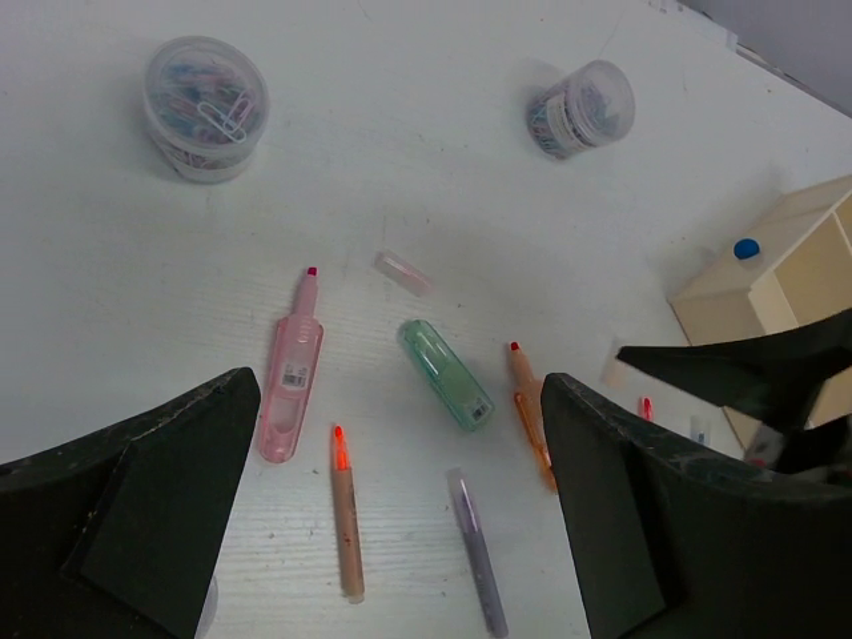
**Question:** How about the pink pen at <300, 332>, does it exceed 50 millimeters across? Answer yes or no.
**Answer:** No.

**Question:** Between the pink pen at <300, 332> and the barcode label at <294, 378>, what's the distance?
**Answer:** About 28 millimeters.

**Question:** The purple pen at <462, 499> — depth?
**Answer:** About 354 millimeters.

**Question:** Okay, and how long is the pink pen at <300, 332>?
**Answer:** About 116 millimeters.

**Question:** How far into the scene is the orange pen at <527, 393>, counting from the camera?
**Answer:** About 376 millimeters.

